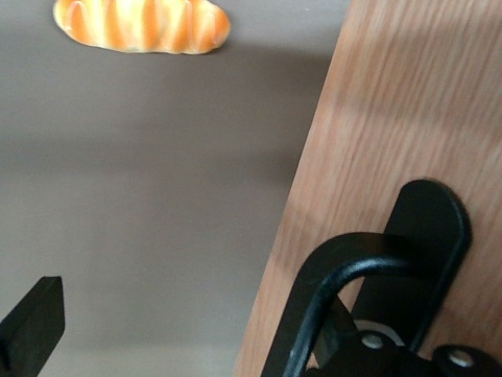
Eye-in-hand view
The axial distance from the jaws to the striped orange bread roll is 158mm.
Horizontally, the handle is offset from the gripper to the right.
To line the gripper up with the striped orange bread roll, it needs to move 37mm to the left.
In this camera frame, the fingers aim at the striped orange bread roll once they move up.
